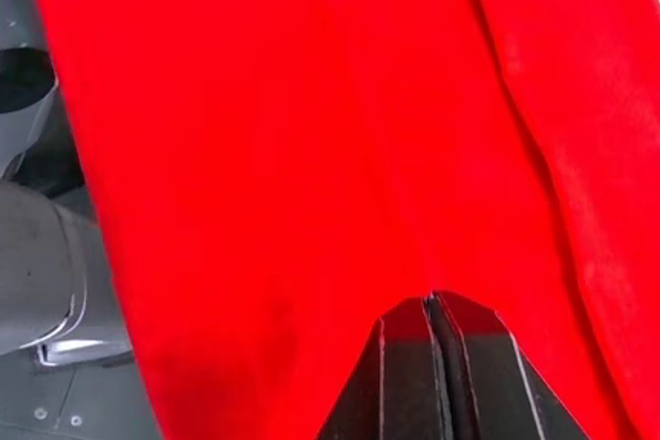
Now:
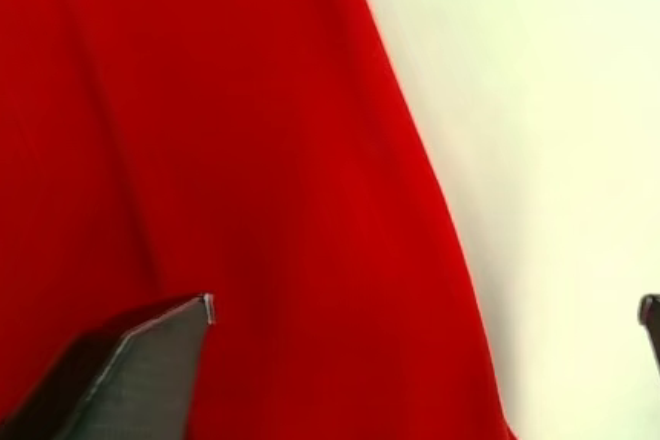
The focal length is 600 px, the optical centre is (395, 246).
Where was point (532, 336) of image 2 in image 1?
out of view
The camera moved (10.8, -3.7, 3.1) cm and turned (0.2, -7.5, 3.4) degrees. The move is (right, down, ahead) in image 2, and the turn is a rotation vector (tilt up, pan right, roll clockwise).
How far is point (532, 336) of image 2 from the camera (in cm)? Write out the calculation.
Match in image 1: out of view, so can't triangulate
Depth by eye ≈ 14.6 cm
